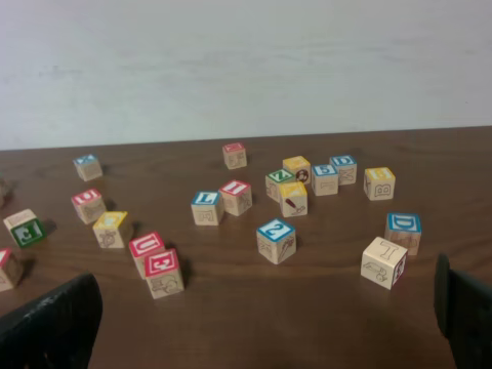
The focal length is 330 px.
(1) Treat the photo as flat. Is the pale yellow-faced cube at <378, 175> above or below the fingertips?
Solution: Above
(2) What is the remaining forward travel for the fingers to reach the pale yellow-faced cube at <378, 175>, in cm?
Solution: Approx. 31.7 cm
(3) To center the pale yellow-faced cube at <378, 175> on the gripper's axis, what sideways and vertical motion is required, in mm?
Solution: 142 mm right; 96 mm down
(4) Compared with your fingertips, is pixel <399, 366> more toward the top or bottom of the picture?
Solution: Bottom
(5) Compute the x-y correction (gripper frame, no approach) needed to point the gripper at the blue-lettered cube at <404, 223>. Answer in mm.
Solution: 137 mm right; 104 mm down
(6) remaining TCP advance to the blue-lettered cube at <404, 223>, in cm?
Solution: Approx. 21.4 cm
